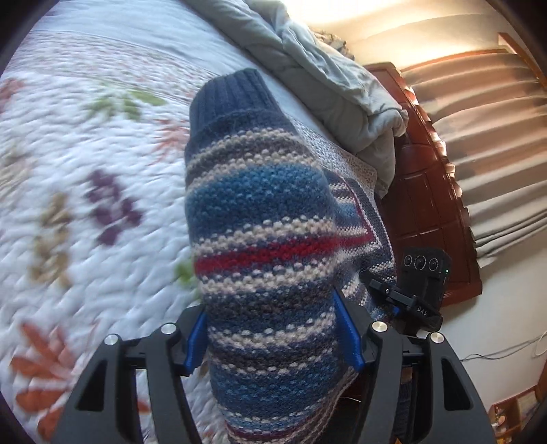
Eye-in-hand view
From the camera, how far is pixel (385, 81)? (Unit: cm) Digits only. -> 108.7
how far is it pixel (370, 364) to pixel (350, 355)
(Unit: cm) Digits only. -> 1.6
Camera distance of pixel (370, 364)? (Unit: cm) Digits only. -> 6.1
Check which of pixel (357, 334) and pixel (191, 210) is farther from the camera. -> pixel (191, 210)
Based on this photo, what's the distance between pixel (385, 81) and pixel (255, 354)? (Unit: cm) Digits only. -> 176.8
